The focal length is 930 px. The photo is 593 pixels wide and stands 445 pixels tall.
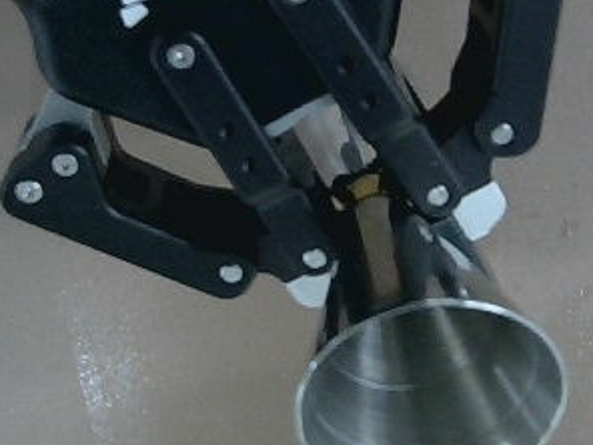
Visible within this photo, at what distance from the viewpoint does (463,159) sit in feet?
0.469

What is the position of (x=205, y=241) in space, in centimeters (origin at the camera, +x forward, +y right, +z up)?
(14.8, -1.5, -0.3)

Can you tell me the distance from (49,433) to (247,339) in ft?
0.288

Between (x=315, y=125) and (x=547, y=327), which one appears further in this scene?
(x=547, y=327)

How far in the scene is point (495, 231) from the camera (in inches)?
13.80

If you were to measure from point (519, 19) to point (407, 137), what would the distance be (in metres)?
0.023

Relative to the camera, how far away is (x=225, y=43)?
130 mm

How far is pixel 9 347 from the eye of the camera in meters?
0.365

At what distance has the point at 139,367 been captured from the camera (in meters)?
0.364

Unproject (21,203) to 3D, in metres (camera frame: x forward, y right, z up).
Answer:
(0.141, -0.042, 0.003)

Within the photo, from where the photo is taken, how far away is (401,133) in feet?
0.446

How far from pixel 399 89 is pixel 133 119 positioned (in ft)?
0.131

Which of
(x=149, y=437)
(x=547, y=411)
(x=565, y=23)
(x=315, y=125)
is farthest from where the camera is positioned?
(x=149, y=437)

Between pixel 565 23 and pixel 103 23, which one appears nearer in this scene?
pixel 103 23

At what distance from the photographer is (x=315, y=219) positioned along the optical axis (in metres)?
0.145

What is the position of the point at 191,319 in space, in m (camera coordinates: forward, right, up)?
(0.360, -0.041, -0.037)

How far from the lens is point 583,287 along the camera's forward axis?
1.156 feet

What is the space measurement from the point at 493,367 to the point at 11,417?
0.278m

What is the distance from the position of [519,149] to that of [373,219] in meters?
0.025

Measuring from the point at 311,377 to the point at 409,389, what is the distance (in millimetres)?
19

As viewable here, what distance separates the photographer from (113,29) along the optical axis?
129 mm

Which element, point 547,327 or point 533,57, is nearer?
point 533,57

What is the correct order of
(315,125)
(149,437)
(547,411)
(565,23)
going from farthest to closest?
1. (149,437)
2. (565,23)
3. (315,125)
4. (547,411)
